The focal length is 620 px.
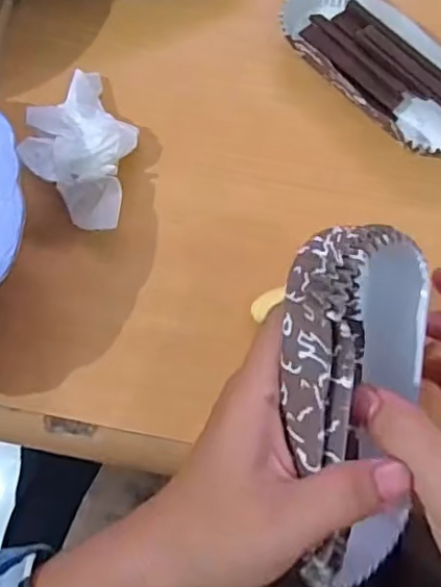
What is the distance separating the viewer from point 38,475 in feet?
1.946

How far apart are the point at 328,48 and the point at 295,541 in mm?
287

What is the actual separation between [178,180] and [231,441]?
0.594ft

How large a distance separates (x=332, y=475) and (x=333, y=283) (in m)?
0.072

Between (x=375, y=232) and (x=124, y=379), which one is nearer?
(x=375, y=232)

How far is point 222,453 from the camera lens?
265 mm

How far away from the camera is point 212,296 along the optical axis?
15.04 inches

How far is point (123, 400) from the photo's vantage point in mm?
366

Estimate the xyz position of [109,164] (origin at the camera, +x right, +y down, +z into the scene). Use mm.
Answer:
(-66, -78, 362)

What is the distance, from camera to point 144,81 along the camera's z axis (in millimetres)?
403

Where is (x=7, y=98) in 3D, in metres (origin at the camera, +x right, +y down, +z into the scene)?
(-0.142, -0.131, 0.396)

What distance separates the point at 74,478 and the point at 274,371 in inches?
14.73

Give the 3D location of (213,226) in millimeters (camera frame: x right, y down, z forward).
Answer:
(-4, -44, 384)

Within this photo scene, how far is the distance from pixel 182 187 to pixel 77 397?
0.136 meters

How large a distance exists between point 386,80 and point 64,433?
0.286 m

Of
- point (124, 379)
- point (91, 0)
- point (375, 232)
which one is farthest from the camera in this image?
point (91, 0)

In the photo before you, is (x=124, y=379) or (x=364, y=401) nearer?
(x=364, y=401)

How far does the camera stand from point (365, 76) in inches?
14.99

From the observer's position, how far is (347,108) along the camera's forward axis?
0.380 meters

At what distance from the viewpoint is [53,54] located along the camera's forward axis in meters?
0.402

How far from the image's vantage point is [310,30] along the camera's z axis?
386 mm

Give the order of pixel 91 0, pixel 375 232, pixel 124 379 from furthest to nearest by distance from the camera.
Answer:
pixel 91 0 → pixel 124 379 → pixel 375 232

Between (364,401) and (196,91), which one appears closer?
(364,401)
